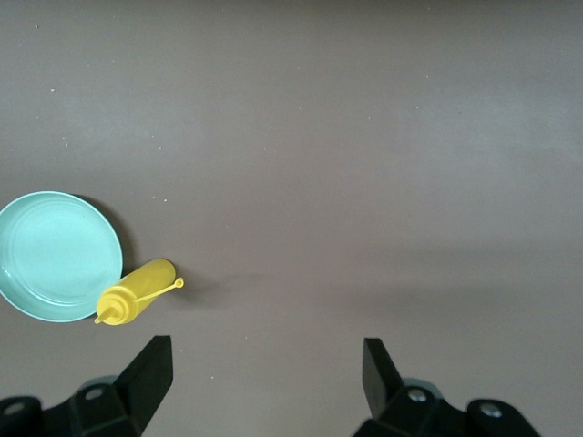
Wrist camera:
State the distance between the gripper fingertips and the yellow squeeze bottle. 29.9 cm
